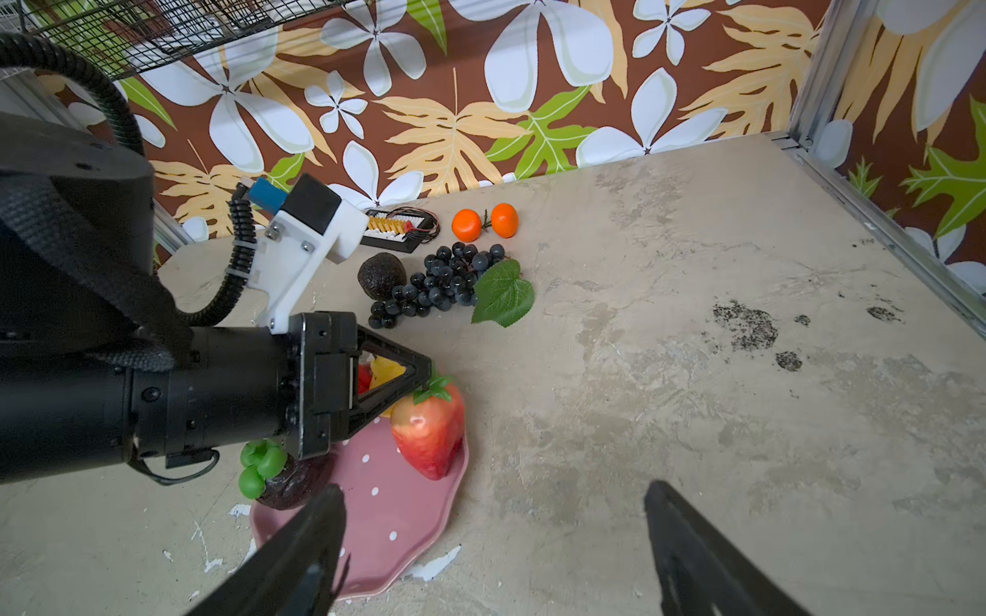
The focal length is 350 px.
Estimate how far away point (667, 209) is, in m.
0.457
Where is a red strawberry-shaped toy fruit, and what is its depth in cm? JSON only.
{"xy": [429, 431], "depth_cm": 24.6}
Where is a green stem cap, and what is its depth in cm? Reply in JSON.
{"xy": [271, 461], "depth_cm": 26.4}
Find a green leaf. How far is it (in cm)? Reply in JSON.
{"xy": [503, 295], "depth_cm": 38.9}
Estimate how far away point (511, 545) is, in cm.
25.5
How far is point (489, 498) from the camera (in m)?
0.279
